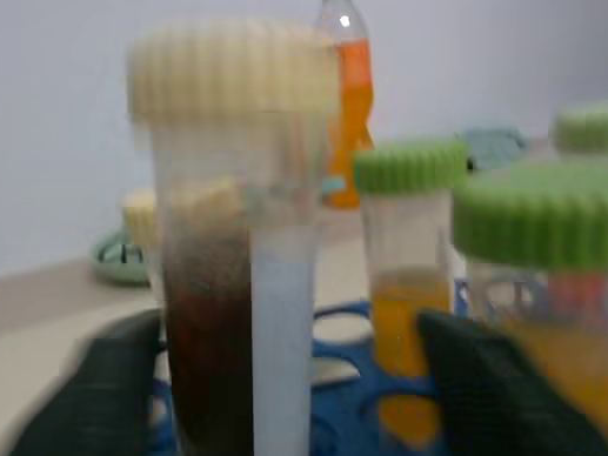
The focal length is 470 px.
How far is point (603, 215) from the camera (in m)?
0.074
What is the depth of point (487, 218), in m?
0.081
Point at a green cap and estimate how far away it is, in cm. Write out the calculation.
Location: (418, 165)
Edges: (355, 174), (468, 160)
Span in pixels = sqrt((468 - 355)**2 + (174 - 160)**2) = 114 px
Physical span ~ 3.3 cm
Distance from the camera = focal length * physical span / span in pixels = 470 * 3.3 / 114 = 13.6 cm
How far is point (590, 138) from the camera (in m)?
0.140
